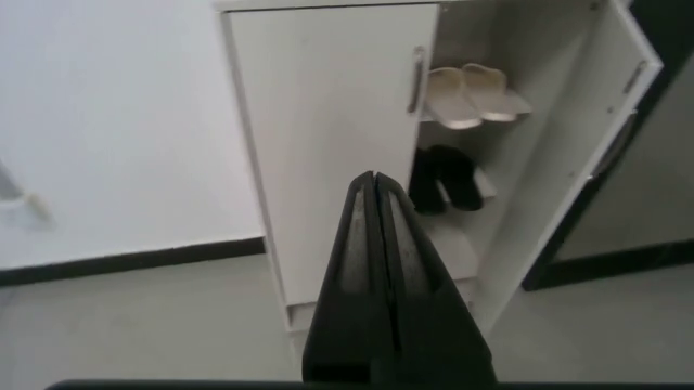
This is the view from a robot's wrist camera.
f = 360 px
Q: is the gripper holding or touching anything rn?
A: No, the gripper isn't holding any object.
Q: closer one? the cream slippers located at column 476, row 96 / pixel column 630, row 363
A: The cream slippers located at column 476, row 96
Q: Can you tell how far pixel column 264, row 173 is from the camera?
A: About 58.8 centimeters
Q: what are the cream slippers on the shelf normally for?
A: They're worn on the feet, usually for walking around indoors.
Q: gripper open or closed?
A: It's closed, with the two fingers together.
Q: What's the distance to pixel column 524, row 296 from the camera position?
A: About 112.2 centimeters
